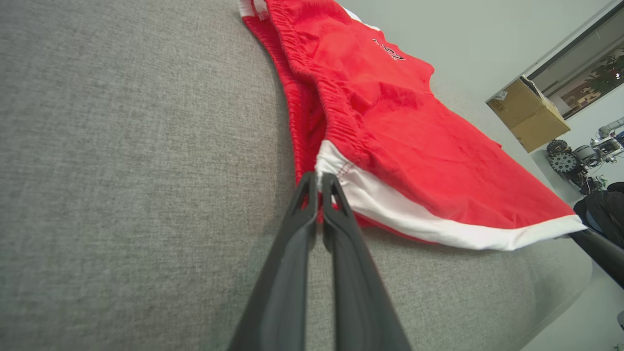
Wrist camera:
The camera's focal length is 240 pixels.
Estimate how far from the lens the cardboard box at pixel 528,114 is.
The depth of the cardboard box at pixel 528,114 is 976 millimeters.
Between the cardboard box at pixel 528,114 and the garment at pixel 415,146, what's the distance?
The distance from the cardboard box at pixel 528,114 to the garment at pixel 415,146 is 1148 millimeters.
Could you check which is nearer to the camera, the point at 547,87 or the garment at pixel 415,146?
Of the two, the point at 547,87 and the garment at pixel 415,146, the one nearest the camera is the garment at pixel 415,146.
